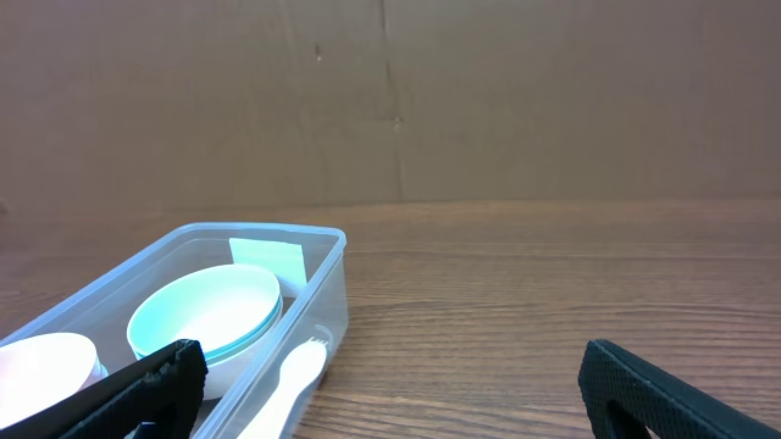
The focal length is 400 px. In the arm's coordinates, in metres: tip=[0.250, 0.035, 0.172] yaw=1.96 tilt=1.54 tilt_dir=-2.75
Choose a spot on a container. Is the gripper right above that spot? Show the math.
Container: pixel (93, 315)
Where the gripper would land: below the image
Error right in the image ≈ -0.242 m
Error up in the image ≈ 0.169 m
Image right, in the arm's axes = (cos(yaw), sin(yaw)) = (cos(1.96), sin(1.96)) = (-0.379, 0.925)
Image up, in the arm's axes = (-sin(yaw), cos(yaw)) = (-0.925, -0.379)
Move = error right · image right + error up · image up = -0.242 · (-0.379, 0.925) + 0.169 · (-0.925, -0.379) = (-0.065, -0.288) m
New position = tip + move = (0.250, 0.035) + (-0.065, -0.288) = (0.185, -0.253) m
Length of the move = √((-0.065)² + (-0.288)²) = 0.295 m
Lined up (within 0.02 m)? 0.295 ≥ 0.02, so no
